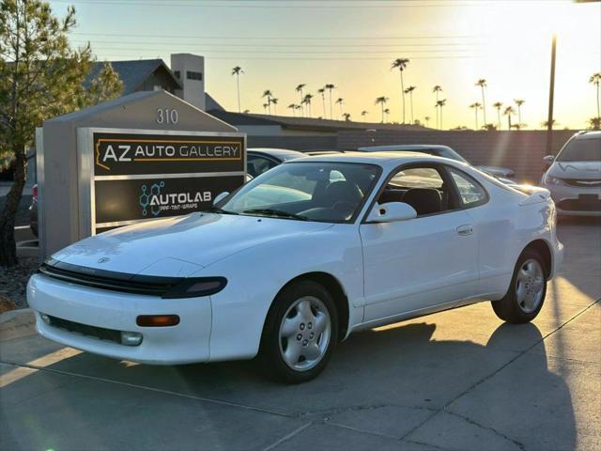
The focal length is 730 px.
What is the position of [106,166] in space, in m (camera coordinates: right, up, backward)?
(-2.01, 0.61, -7.55)

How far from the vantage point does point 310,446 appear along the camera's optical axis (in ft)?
12.8

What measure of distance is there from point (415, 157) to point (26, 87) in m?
5.09

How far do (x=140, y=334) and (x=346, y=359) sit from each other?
177 cm

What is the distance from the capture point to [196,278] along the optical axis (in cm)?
436

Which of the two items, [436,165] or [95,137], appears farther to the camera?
[95,137]

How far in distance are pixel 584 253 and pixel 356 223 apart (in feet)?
22.4

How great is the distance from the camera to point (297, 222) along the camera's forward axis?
5.25 m

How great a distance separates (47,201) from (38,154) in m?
0.51

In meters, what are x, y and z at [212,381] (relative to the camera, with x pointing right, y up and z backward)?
(-0.60, -1.06, -4.95)

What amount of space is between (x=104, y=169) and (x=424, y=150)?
287 inches

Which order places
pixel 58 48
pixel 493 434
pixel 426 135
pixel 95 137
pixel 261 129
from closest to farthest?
pixel 493 434, pixel 95 137, pixel 58 48, pixel 426 135, pixel 261 129

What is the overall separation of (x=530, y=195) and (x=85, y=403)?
4.34m

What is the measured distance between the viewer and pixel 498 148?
30875 mm

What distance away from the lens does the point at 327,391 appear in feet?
15.7

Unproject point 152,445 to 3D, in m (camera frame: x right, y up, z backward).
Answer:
(-0.80, -1.19, -3.95)

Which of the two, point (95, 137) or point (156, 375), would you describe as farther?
point (95, 137)

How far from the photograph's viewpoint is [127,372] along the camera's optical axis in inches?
203

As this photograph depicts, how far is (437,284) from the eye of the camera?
18.7 ft

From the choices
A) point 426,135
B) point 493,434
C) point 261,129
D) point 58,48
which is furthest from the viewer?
point 261,129

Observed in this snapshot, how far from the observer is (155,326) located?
4.28 m

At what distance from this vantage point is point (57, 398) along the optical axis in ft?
15.4
